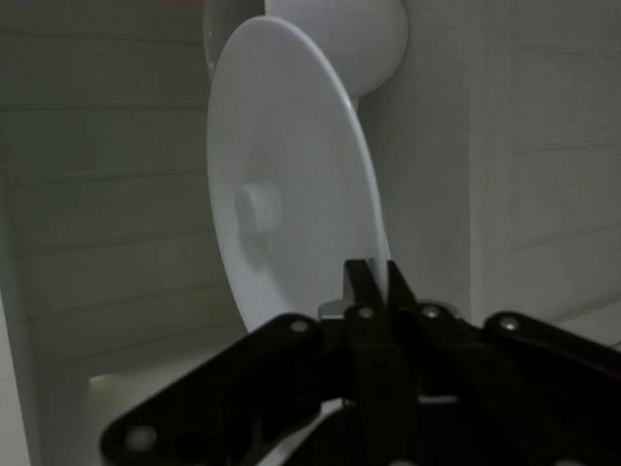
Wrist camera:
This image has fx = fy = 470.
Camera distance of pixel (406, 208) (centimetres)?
33.7 centimeters
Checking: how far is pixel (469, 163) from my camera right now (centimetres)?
29.1 centimeters
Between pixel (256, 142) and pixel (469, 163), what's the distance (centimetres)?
13.2 centimeters
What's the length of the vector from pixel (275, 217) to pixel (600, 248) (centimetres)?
28.7 centimeters
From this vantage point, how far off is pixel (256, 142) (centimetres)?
24.4 centimeters
